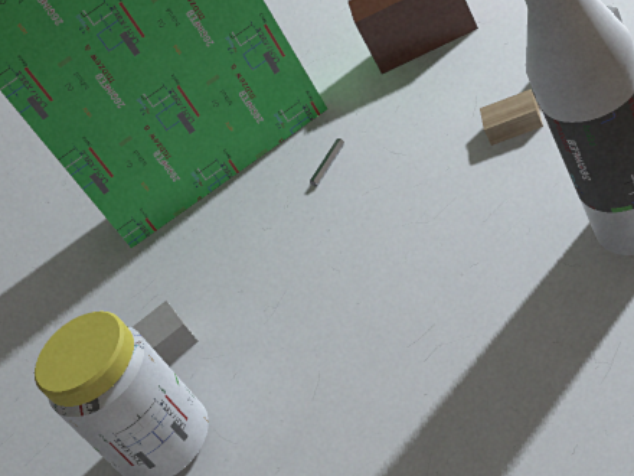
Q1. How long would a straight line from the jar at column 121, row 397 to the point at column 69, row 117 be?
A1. About 25.2 centimeters

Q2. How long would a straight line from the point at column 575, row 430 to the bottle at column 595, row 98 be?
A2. About 18.3 centimeters

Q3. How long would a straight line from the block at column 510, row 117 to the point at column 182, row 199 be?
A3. About 27.4 centimeters

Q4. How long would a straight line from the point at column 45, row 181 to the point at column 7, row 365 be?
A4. About 21.4 centimeters

